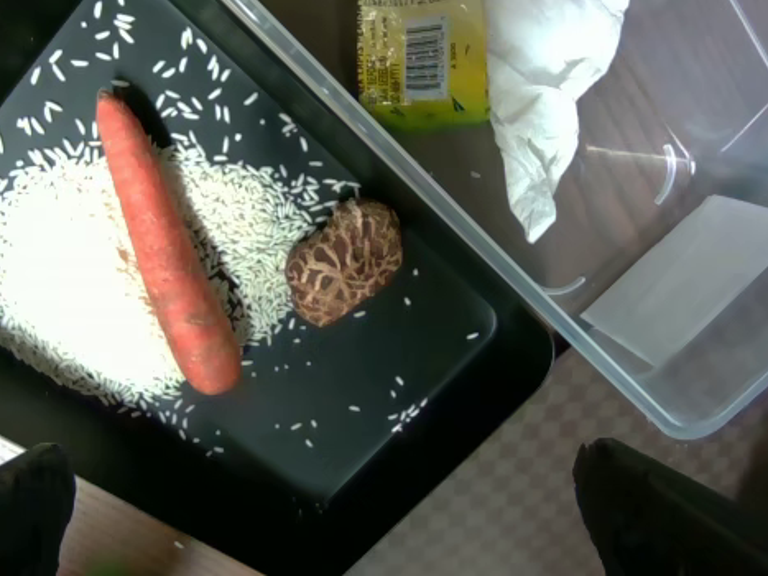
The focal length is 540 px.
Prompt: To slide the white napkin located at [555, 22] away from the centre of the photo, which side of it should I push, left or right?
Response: left

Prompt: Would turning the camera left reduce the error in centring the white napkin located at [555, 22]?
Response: no

